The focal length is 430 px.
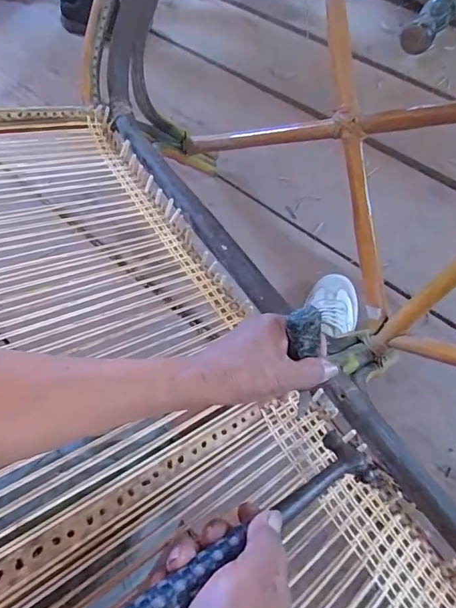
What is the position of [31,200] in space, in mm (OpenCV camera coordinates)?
(-237, -125, 502)

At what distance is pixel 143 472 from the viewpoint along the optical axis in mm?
369

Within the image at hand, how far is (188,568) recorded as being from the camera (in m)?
0.289

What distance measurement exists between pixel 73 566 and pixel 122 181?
1.490 ft

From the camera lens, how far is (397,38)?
1.191 metres

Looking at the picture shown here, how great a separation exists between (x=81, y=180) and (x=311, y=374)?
0.394m

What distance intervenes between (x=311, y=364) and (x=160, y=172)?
37.2 cm

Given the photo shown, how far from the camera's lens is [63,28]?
48.47 inches

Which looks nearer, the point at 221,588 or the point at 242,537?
the point at 221,588

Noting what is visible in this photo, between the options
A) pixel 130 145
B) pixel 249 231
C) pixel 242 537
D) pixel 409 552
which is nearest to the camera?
pixel 242 537

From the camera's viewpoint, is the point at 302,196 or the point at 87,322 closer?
the point at 87,322

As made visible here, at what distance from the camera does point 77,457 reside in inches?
14.05

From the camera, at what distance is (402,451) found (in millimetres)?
461

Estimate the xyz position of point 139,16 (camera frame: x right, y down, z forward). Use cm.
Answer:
(-13.1, -42.7, 61.1)

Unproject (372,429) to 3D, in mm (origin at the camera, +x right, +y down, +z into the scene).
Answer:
(150, 130, 462)

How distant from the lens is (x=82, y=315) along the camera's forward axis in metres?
0.440

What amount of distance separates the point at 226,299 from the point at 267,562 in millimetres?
298

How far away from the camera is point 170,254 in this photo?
540 mm

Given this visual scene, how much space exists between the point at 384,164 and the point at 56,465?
0.979 metres

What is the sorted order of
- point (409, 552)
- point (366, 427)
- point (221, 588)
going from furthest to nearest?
1. point (366, 427)
2. point (409, 552)
3. point (221, 588)

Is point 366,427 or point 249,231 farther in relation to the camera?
point 249,231

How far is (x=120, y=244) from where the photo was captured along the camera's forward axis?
0.521 m

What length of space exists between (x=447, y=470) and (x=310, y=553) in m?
0.456
